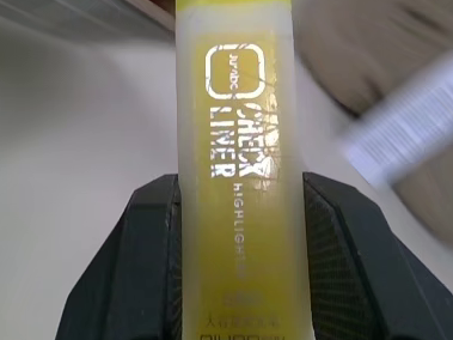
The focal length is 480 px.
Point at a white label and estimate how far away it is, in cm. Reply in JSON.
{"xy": [450, 97], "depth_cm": 33.2}
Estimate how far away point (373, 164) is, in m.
0.356
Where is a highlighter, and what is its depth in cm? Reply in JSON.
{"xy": [248, 329], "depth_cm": 8.5}
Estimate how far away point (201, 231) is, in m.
0.088
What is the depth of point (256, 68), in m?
0.093
